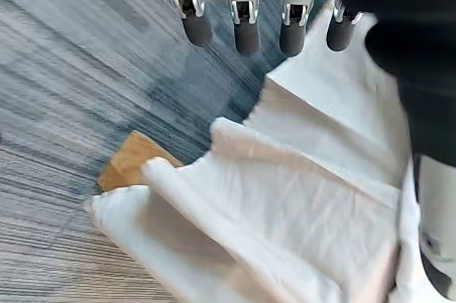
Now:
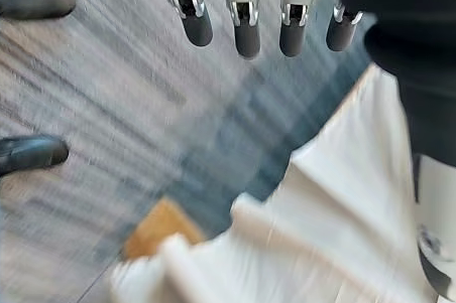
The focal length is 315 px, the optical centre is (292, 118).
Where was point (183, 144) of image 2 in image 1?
[150, 73]
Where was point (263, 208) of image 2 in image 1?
[243, 125]
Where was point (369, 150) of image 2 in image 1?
[343, 63]
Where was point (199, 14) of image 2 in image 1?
on the gripper
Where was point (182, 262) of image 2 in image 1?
[166, 176]
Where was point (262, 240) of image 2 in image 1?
[244, 153]
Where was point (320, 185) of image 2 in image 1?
[297, 99]
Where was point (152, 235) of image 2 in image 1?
[128, 166]
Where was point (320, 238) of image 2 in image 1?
[299, 145]
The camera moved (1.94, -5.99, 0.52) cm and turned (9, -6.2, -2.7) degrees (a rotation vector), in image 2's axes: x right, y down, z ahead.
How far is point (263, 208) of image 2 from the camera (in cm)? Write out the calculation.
In image 1: (243, 125)
Lens distortion: small
With the camera's turn undone = (243, 125) rotated by (-9, 6.2, 2.7) degrees = (276, 173)
Shift in y = 173 - 208 = -35 px
Pixels from centre = 173 - 118 = 55 px
Depth = (focal length * move down - pixels from centre * move ahead) / shift = (315 * (-5.99) - 55 * 0.52) / (-35) = (-1886.85 - 28.6) / (-35) = -1915.45 / (-35) = 54.7 cm
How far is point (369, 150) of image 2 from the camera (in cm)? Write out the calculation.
In image 1: (343, 63)
Lens distortion: small
With the camera's turn undone = (343, 63) rotated by (-9, 6.2, 2.7) degrees = (379, 116)
Shift in y = 116 - 150 = -34 px
Pixels from centre = 116 - 118 = -2 px
Depth = (focal length * move down - pixels from centre * move ahead) / shift = (315 * (-5.99) - (-2) * 0.52) / (-34) = (-1886.85 - (-1.04)) / (-34) = -1885.81 / (-34) = 55.5 cm
